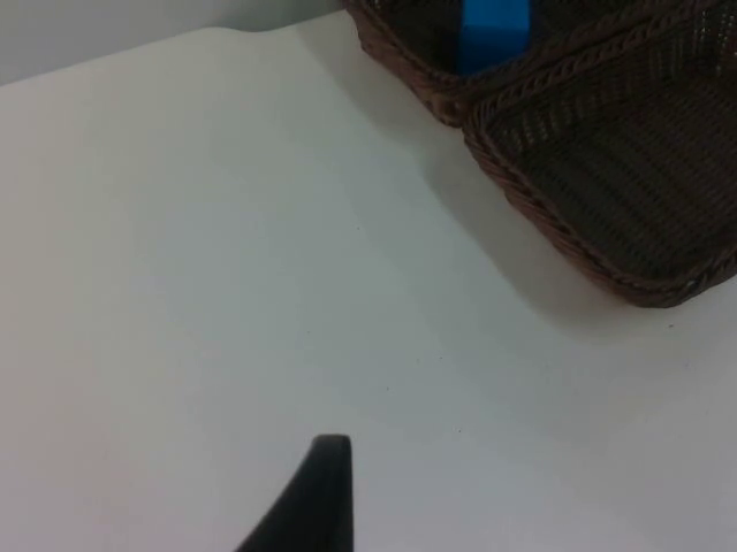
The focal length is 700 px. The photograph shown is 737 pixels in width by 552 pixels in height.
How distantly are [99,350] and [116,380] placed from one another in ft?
0.086

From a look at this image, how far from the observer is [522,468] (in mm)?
415

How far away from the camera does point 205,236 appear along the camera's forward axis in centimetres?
51.0

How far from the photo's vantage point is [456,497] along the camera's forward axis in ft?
1.335

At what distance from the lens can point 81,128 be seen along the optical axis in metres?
0.570

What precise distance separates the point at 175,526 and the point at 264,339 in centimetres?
12.5

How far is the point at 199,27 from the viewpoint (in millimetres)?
629

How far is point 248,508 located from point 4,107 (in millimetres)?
400

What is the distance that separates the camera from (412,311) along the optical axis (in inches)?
18.66

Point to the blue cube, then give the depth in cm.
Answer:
[495, 32], 52.6 cm

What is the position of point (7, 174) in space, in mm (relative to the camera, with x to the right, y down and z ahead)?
(-279, -88, 544)

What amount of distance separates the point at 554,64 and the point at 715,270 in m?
0.189

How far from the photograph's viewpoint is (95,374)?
452 mm

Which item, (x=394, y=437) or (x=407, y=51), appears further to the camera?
(x=407, y=51)

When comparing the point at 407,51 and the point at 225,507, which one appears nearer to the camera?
the point at 225,507

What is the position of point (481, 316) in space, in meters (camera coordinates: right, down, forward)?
(0.073, 0.019, 0.470)

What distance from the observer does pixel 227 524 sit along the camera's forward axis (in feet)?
1.314

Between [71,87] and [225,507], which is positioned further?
[71,87]
